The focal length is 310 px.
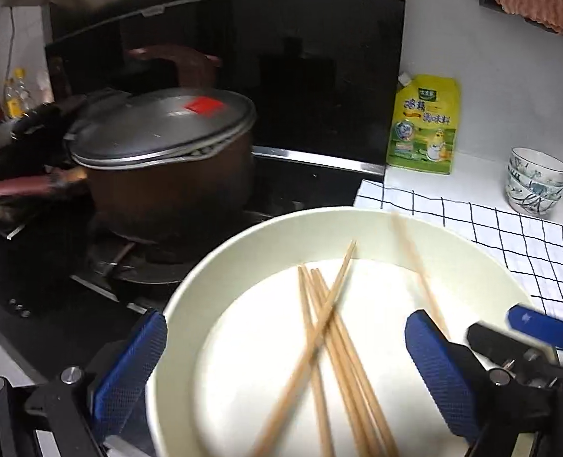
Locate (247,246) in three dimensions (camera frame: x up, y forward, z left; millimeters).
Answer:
(-15, 254, 29)

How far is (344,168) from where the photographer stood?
51.0cm

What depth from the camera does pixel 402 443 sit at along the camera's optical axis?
163 mm

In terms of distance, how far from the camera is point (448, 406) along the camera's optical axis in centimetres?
7.0

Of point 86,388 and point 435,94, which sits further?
point 435,94

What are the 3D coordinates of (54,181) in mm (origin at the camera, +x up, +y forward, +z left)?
(44, 229, 215)

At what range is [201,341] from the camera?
0.740ft

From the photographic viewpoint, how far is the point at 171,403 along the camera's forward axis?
0.522ft

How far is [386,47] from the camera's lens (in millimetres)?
375

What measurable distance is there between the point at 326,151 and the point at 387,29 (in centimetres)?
23.4

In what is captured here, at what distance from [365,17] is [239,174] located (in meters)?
0.310

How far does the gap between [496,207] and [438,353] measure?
42.5 cm

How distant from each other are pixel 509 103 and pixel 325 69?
1.133 feet

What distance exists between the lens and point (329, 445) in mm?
164

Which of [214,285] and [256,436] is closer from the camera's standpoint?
[256,436]

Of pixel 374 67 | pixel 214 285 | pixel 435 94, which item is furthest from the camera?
pixel 435 94

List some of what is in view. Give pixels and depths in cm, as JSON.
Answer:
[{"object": "white bowl", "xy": [187, 306], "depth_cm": 20.7}, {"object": "gas stove", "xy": [126, 252], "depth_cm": 26.3}]

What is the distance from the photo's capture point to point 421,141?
0.485 metres
